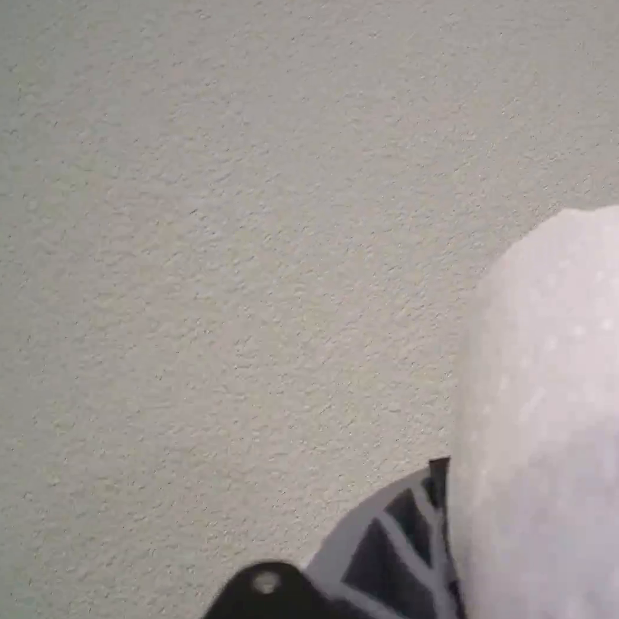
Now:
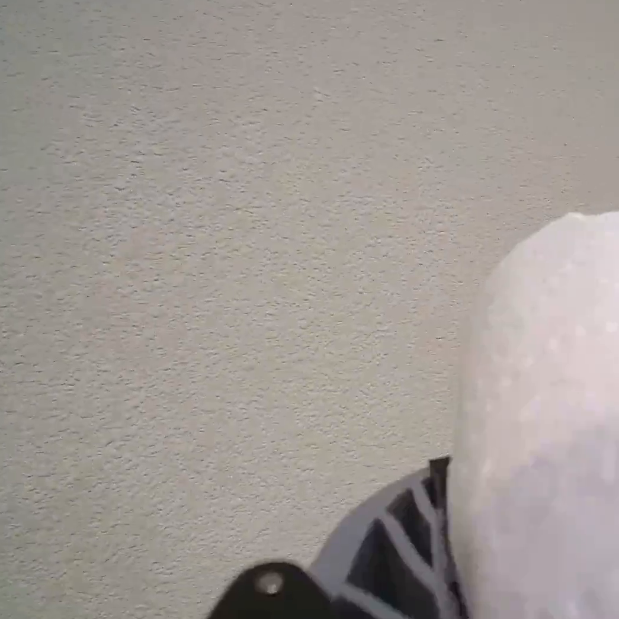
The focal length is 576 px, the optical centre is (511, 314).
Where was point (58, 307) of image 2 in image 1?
[143, 74]
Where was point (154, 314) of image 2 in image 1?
[240, 91]
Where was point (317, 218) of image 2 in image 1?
[401, 21]
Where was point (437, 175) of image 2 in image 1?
out of view
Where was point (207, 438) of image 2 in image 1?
[292, 222]
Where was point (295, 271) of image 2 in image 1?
[380, 69]
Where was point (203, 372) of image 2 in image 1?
[289, 156]
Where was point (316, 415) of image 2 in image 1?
[402, 216]
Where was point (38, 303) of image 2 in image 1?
[122, 69]
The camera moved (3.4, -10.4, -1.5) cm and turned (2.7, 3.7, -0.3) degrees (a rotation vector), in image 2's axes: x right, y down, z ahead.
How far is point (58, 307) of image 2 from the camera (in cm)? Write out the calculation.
Same point in image 1: (143, 74)
Lens distortion: too large to triangulate
Estimated depth ≈ 27.0 cm
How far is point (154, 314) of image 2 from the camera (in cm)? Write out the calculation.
Same point in image 1: (240, 91)
Lens distortion: too large to triangulate
Estimated depth ≈ 29.8 cm
